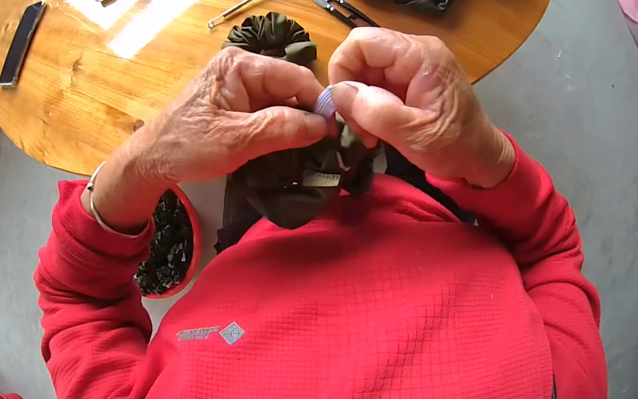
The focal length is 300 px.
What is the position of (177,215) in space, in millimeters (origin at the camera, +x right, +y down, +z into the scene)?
(-435, 58, 863)

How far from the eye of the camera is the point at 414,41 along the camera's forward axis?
4.99 inches

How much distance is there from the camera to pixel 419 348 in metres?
0.15

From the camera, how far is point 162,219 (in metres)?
0.85

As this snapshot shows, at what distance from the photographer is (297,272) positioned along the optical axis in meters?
0.21

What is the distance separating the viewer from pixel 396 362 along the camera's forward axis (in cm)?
14.3

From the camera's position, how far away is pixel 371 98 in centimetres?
13.6

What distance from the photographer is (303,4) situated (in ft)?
0.91

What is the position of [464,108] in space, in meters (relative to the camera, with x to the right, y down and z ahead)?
(0.073, -0.043, 0.132)

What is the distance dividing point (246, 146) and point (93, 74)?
321 millimetres

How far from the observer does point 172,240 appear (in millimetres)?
850

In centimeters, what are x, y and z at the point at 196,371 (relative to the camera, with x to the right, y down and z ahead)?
(-6.8, 10.4, 14.7)

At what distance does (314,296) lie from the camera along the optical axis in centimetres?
18.7
